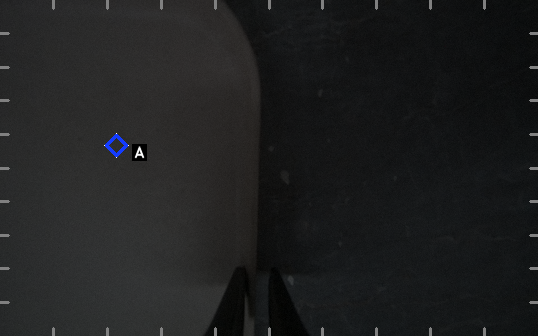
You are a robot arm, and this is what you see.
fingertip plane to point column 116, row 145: 12 mm
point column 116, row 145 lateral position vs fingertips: 61 mm to the left
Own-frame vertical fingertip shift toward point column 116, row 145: up
